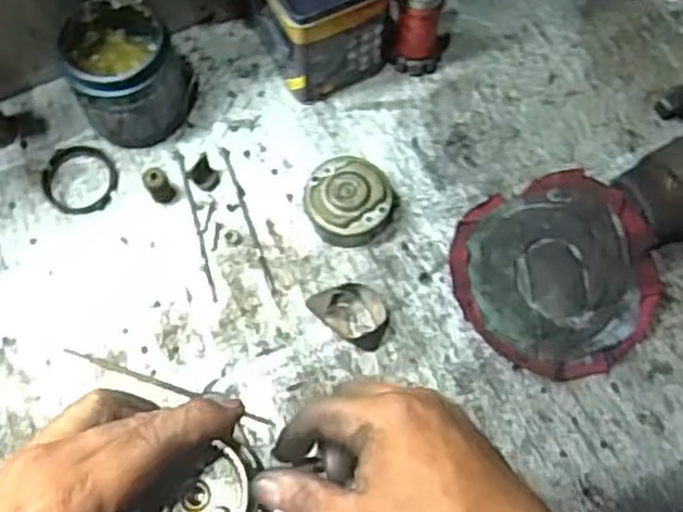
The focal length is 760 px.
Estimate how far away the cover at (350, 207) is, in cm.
65.6
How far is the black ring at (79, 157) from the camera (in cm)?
67.6
